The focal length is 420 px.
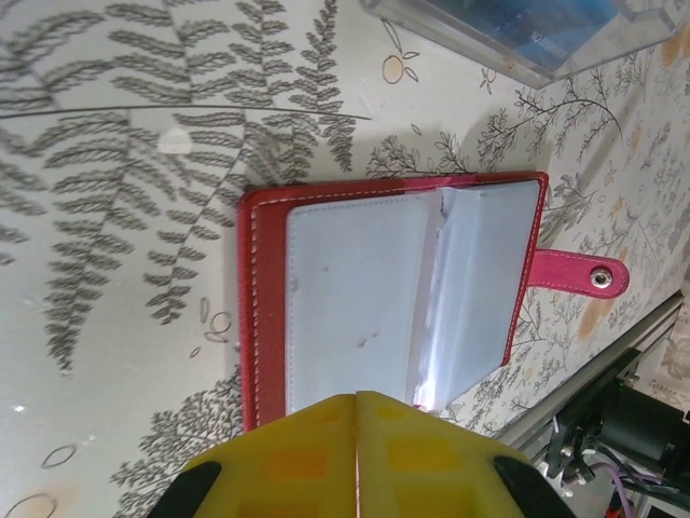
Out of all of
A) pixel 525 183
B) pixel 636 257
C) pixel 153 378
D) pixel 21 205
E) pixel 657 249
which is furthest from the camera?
pixel 657 249

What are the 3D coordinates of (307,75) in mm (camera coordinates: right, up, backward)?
(-10, 47, -106)

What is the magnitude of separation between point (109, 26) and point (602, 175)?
27.1 cm

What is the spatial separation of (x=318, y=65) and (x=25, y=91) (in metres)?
0.063

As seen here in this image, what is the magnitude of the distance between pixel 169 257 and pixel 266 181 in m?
0.030

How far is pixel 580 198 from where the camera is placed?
246mm

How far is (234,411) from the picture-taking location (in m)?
0.124

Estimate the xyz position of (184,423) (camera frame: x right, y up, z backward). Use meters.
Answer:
(-0.045, -0.045, -0.114)

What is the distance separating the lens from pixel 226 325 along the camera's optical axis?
11.3 centimetres

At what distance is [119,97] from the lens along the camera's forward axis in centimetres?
8.1

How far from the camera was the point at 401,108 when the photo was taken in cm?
13.1

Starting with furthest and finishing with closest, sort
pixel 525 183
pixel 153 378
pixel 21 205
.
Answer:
pixel 525 183
pixel 153 378
pixel 21 205

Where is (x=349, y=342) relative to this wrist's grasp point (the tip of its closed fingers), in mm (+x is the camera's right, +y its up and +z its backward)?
(-1, 8, -41)

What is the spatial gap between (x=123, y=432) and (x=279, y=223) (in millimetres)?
64

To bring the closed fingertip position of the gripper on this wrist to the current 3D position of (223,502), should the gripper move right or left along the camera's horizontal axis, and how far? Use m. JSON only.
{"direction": "left", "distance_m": 0.018}

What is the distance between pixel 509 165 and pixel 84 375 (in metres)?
0.171

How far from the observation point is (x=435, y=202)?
144 millimetres

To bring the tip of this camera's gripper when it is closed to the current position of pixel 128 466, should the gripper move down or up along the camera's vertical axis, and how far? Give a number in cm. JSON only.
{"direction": "down", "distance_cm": 1.9}

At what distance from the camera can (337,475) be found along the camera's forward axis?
5.9 centimetres

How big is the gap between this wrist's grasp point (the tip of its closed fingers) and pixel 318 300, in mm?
37

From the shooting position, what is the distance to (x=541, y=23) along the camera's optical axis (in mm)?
134

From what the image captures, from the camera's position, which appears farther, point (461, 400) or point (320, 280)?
point (461, 400)

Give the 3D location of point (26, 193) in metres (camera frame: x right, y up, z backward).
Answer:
(-0.059, 0.012, -0.076)

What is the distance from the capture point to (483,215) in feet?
0.521

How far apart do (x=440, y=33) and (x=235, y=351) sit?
0.115m

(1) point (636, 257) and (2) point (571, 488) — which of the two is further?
(2) point (571, 488)

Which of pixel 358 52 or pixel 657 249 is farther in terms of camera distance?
pixel 657 249
